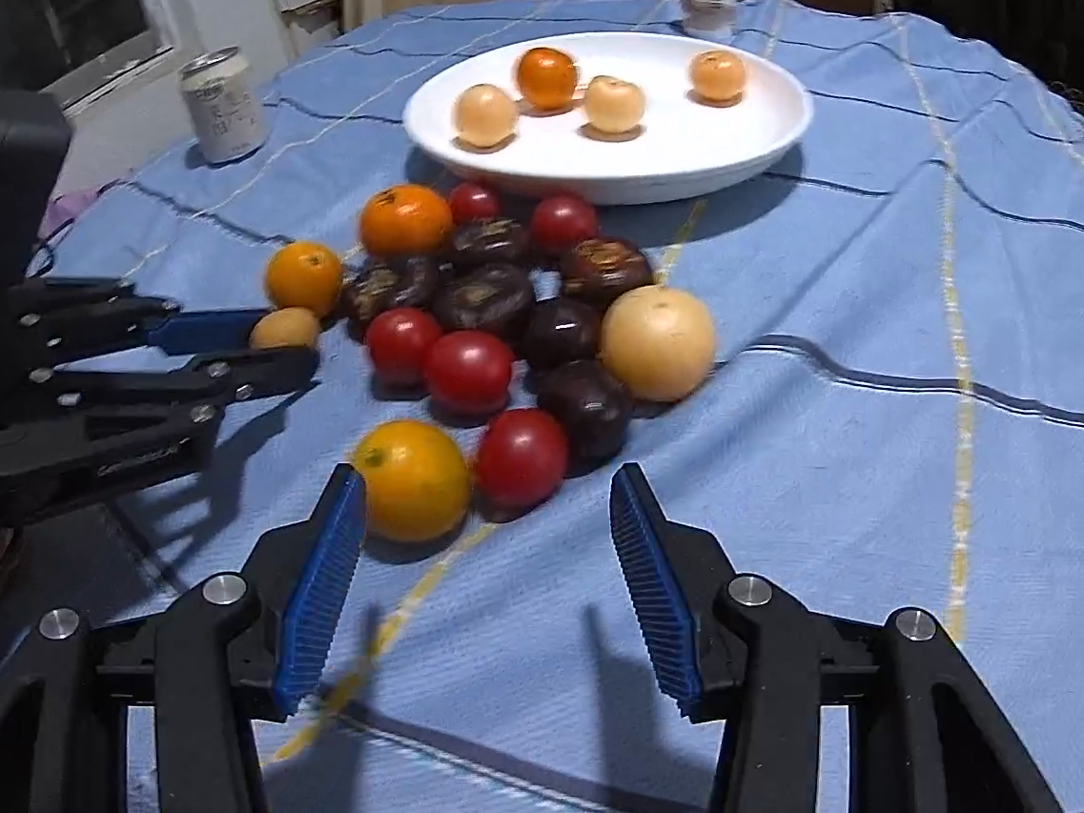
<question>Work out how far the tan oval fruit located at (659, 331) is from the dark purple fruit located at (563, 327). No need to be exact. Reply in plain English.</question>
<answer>The straight-line distance between the tan oval fruit located at (659, 331) and the dark purple fruit located at (563, 327) is 3 centimetres.</answer>
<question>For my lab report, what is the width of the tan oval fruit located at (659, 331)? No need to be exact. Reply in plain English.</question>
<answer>Side to side, the width of the tan oval fruit located at (659, 331) is about 4 centimetres.</answer>
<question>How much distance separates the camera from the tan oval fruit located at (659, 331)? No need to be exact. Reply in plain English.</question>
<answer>Seen from the camera, the tan oval fruit located at (659, 331) lies at a depth of 19 centimetres.</answer>
